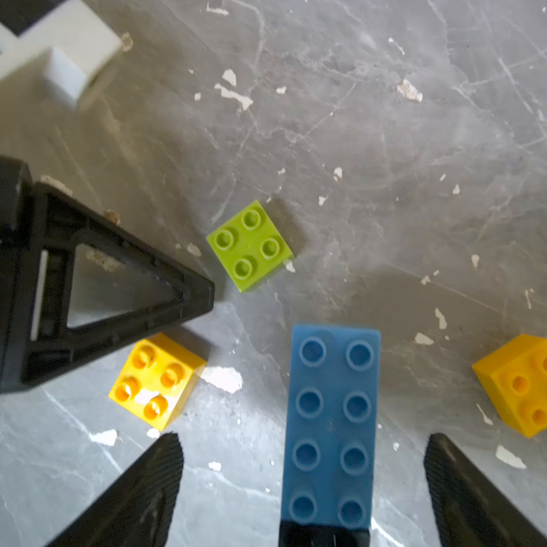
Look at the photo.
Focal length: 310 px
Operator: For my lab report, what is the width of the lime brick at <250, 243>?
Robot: roughly 3.2 cm
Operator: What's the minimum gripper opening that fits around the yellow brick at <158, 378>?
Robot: roughly 3.4 cm
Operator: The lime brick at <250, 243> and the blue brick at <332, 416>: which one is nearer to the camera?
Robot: the blue brick
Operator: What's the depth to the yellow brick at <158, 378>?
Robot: roughly 14.6 cm
